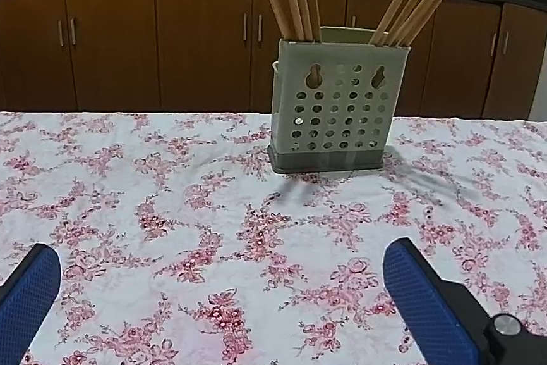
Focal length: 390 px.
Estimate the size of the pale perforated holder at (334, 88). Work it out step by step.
Physical size ≈ 15.8 cm
Edges: (334, 170), (343, 27)
Size in pixels = √((343 − 334)² + (170 − 27)²) = 143 px
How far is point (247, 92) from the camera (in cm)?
163.9
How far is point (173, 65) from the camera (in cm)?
158.5
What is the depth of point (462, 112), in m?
1.666
